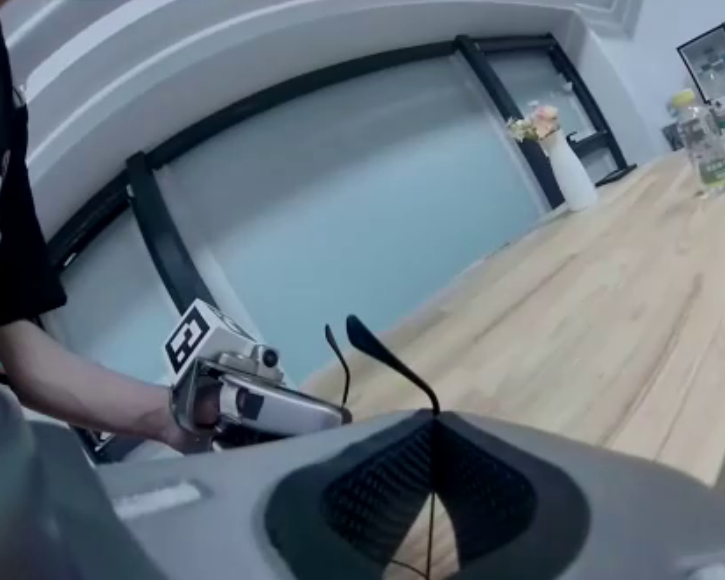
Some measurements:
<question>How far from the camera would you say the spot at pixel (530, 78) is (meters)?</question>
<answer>About 1.355 m.</answer>
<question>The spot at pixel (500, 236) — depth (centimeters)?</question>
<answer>Estimated at 126.7 cm.</answer>
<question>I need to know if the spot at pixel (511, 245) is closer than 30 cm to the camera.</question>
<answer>No.</answer>
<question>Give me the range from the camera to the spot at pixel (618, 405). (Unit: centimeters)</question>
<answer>That's 11.8 cm.</answer>
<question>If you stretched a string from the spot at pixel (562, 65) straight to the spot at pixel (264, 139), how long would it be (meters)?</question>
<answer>About 2.325 m, straight-line.</answer>
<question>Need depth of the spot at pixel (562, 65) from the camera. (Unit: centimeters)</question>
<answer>Estimated at 134.7 cm.</answer>
